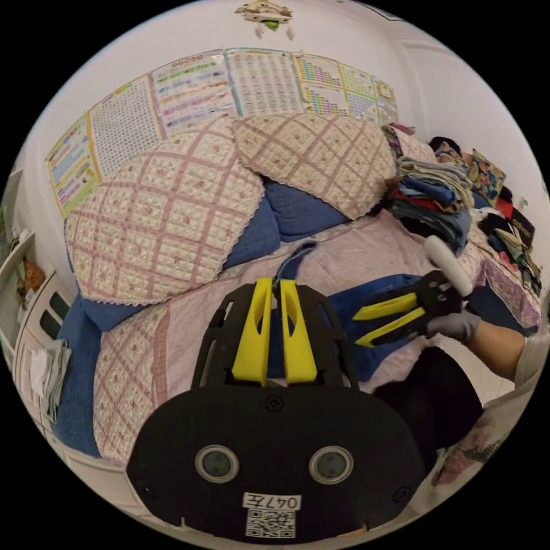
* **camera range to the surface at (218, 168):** 21.4 inches.
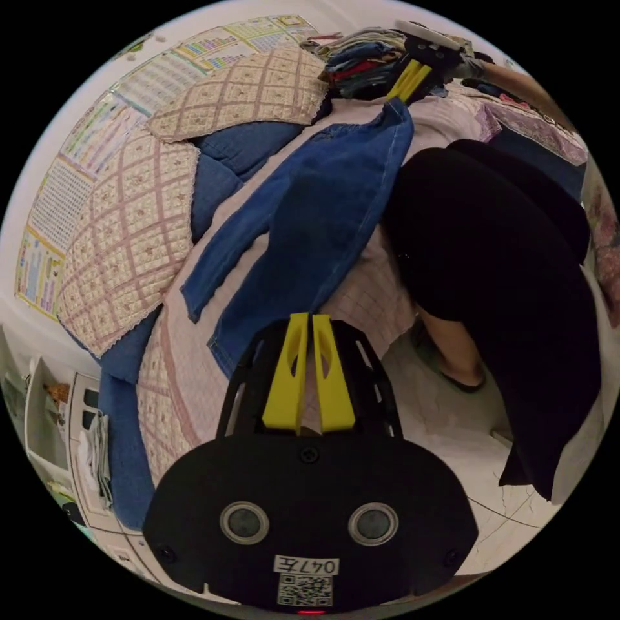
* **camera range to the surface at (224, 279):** 14.7 inches.
